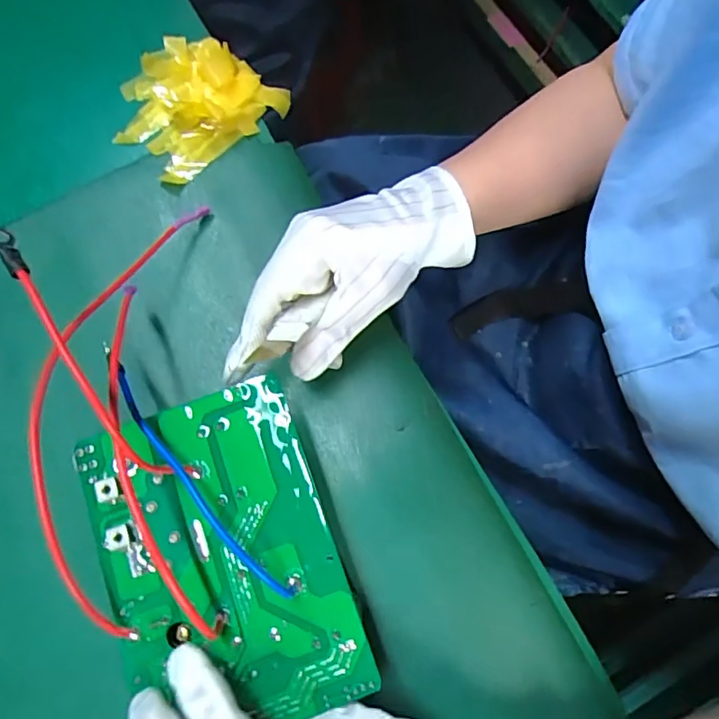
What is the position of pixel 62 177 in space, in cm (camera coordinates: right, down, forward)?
(-20.5, -12.5, 37.3)

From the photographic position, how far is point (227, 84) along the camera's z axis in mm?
371

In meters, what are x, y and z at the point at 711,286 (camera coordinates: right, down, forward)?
(0.180, -0.037, 0.277)

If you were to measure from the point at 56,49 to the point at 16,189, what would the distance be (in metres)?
0.136

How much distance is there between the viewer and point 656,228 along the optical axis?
0.319m

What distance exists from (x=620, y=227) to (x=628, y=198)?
18 mm

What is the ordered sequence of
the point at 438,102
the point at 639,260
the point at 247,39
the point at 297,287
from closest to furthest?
the point at 297,287 < the point at 639,260 < the point at 247,39 < the point at 438,102

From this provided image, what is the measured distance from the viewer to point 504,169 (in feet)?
1.115

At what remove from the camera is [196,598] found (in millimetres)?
260

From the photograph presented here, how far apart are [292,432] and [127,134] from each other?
0.259 metres

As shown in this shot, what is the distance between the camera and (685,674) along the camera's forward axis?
700 millimetres

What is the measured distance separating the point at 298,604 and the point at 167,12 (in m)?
0.416

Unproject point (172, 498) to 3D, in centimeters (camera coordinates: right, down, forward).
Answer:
(-9.4, 7.0, 27.1)

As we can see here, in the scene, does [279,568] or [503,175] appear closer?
[279,568]

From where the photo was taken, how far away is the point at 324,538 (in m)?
0.269

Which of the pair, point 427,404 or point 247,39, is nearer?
point 427,404

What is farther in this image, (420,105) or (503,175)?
(420,105)

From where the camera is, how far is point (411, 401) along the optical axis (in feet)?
1.101

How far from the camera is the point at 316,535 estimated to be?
26.8cm

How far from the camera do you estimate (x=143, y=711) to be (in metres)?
0.235

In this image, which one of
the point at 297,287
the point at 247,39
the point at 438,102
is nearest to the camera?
the point at 297,287

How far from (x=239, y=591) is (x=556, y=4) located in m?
1.172

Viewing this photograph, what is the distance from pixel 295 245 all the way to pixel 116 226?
6.10 inches
